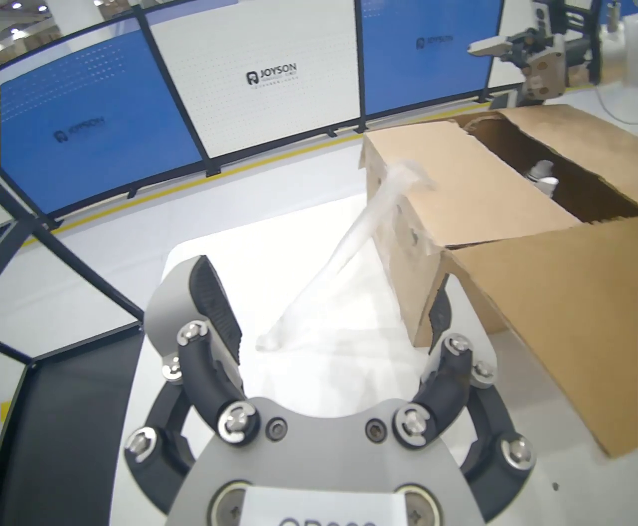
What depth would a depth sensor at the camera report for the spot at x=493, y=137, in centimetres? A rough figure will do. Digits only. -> 32
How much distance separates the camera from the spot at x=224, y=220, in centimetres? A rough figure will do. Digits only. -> 160
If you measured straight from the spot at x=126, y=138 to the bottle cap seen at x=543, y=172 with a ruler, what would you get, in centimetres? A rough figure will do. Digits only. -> 239
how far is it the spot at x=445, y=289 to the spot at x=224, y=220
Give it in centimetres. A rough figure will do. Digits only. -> 169
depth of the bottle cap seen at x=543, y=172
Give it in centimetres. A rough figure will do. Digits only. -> 26
